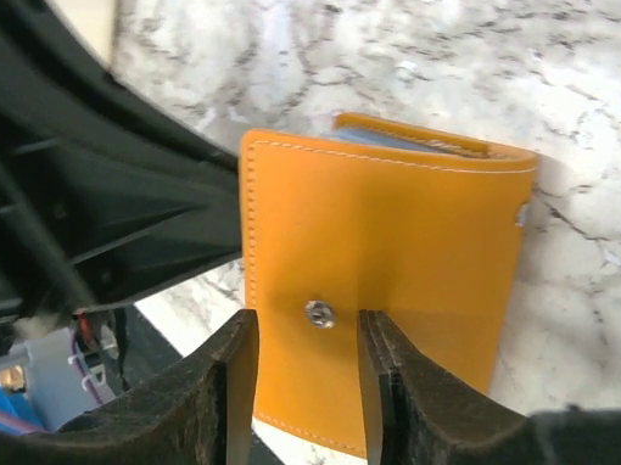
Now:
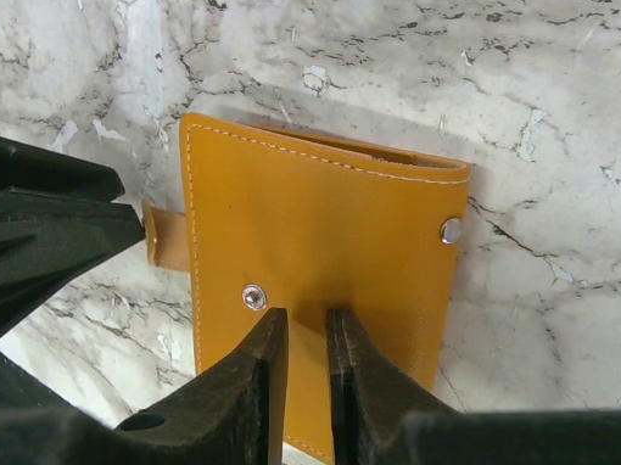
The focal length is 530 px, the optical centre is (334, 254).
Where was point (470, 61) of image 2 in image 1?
[538, 55]
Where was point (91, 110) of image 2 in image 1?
[228, 98]
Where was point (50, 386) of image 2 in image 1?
[169, 340]
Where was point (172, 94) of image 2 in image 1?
[291, 84]
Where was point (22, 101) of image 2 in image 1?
[177, 91]
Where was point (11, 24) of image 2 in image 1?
[177, 28]
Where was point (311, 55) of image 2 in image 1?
[404, 51]
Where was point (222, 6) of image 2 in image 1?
[336, 10]
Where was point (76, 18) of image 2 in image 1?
[224, 22]
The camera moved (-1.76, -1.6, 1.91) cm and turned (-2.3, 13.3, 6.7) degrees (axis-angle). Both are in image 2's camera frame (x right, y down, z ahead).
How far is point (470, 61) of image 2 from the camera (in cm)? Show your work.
In image 1: (538, 55)
Lens distortion: small
With the camera's turn undone = (538, 55) rotated by (2.3, -13.3, -6.7) degrees = (384, 27)
Shift in x = 384 - 470 = -86 px
Pixels from centre = 384 - 334 = 50 px
Depth = (focal length * move right - pixels from centre * move ahead) / shift = (530 * (-1.76) - 50 * 1.91) / (-86) = (-932.8 - 95.5) / (-86) = -1028.3 / (-86) = 12.0 cm
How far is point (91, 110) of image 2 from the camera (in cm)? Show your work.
In image 1: (228, 98)
Lens distortion: small
With the camera's turn undone = (228, 98) rotated by (2.3, -13.3, -6.7) degrees = (68, 83)
Shift in y = 83 - 110 = -27 px
Pixels from centre = 83 - 254 = -171 px
Depth = (focal length * move down - pixels from centre * move ahead) / shift = (530 * (-1.6) - (-171) * 1.91) / (-27) = (-848 - (-326.61)) / (-27) = -521.39 / (-27) = 19.3 cm
